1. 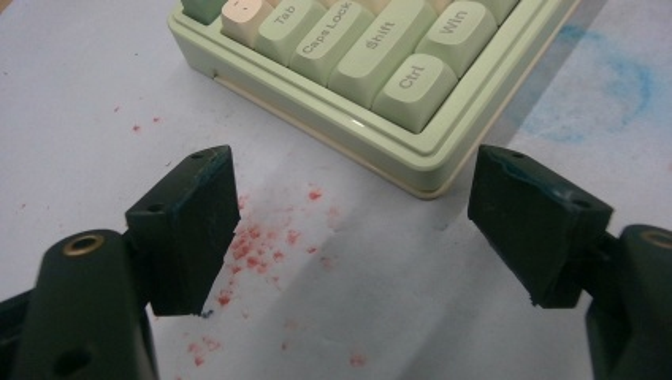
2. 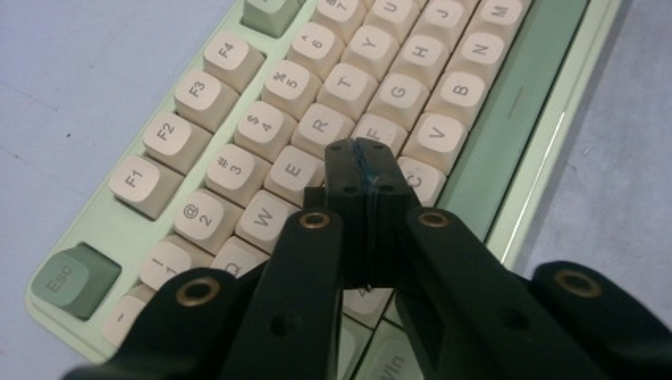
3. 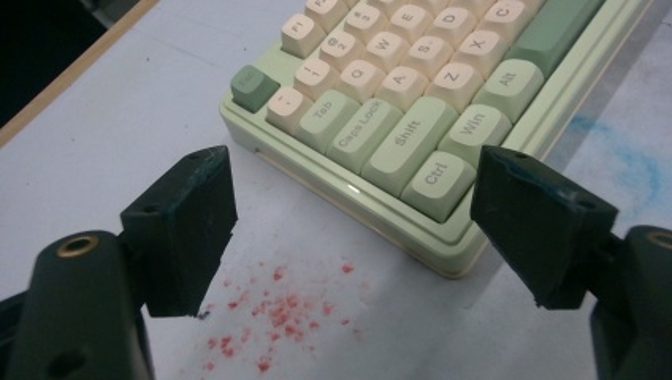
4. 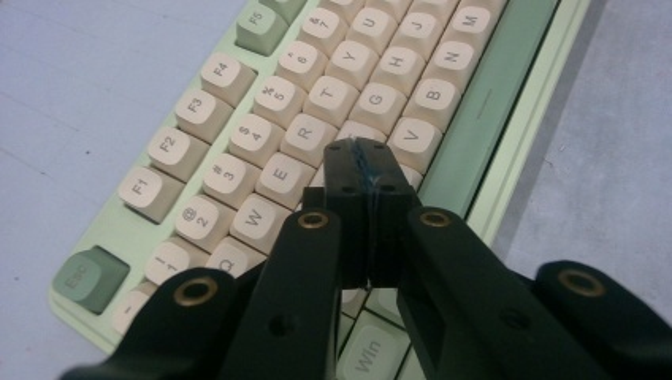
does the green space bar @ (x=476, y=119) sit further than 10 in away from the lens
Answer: No.
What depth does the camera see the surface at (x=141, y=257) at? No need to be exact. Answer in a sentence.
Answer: In camera coordinates, the surface at (x=141, y=257) has a depth of 5 in.
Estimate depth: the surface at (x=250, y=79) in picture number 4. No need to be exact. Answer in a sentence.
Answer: The z-distance from the camera to the surface at (x=250, y=79) in picture number 4 is 6 in.
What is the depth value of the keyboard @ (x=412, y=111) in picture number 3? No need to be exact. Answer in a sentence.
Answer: In camera coordinates, the keyboard @ (x=412, y=111) in picture number 3 has a depth of 5 in.
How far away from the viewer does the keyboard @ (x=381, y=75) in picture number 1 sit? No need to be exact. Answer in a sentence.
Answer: Seen from the camera, the keyboard @ (x=381, y=75) in picture number 1 lies at a depth of 4 in.
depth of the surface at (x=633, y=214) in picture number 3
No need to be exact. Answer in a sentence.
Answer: The surface at (x=633, y=214) in picture number 3 has a depth from the camera of 5 in.
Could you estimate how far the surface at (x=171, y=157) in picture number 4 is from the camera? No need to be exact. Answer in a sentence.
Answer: By my estimate, the surface at (x=171, y=157) in picture number 4 is 5 in from the camera.
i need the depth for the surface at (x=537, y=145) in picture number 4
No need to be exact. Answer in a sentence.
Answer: The photo places the surface at (x=537, y=145) in picture number 4 at a depth of 6 in.
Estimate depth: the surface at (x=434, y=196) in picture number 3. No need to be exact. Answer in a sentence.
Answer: The surface at (x=434, y=196) in picture number 3 lies at roughly 4 in from the camera.
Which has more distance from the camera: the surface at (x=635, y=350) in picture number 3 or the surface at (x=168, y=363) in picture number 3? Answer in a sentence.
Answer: Of the surface at (x=168, y=363) in picture number 3 and the surface at (x=635, y=350) in picture number 3, the one farther from the camera is the surface at (x=168, y=363) in picture number 3.
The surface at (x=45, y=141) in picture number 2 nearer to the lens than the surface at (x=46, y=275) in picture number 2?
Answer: No.
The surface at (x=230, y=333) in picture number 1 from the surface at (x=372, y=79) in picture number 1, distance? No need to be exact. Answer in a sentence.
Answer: The distance of the surface at (x=230, y=333) in picture number 1 from the surface at (x=372, y=79) in picture number 1 is about 4 in.
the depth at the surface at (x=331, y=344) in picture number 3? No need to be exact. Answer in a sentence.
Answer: The distance between the lens and the surface at (x=331, y=344) in picture number 3 is 5 in.
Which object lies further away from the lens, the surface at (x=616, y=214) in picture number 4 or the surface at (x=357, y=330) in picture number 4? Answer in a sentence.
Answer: Between the surface at (x=357, y=330) in picture number 4 and the surface at (x=616, y=214) in picture number 4, the one that lies farther from the camera is the surface at (x=616, y=214) in picture number 4.
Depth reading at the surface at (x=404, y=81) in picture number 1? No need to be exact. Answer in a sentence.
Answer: The photo places the surface at (x=404, y=81) in picture number 1 at a depth of 4 in.
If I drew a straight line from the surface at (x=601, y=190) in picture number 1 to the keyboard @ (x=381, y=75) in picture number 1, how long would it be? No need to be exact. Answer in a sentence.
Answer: A string stretched from the surface at (x=601, y=190) in picture number 1 to the keyboard @ (x=381, y=75) in picture number 1 would measure 3 in.
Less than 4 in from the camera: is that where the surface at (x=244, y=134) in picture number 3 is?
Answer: No.
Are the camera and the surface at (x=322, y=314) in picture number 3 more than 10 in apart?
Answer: No.
